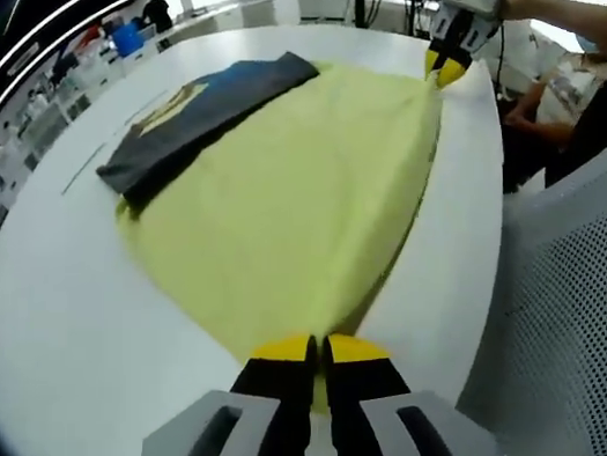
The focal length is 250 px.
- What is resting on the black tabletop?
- The tabletop is white, with fabric on it.
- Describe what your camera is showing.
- Two grippers with yellow tips hold a yellow-green cloth on a white table, with a dark folded fabric lying at its far side and a person seated at the right.
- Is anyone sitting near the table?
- Yes, on the right.
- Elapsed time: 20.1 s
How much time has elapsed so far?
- 20.1 seconds have elapsed.
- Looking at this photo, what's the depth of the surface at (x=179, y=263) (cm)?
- 16.5 centimetres
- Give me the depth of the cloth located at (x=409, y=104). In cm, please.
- 24.2 centimetres
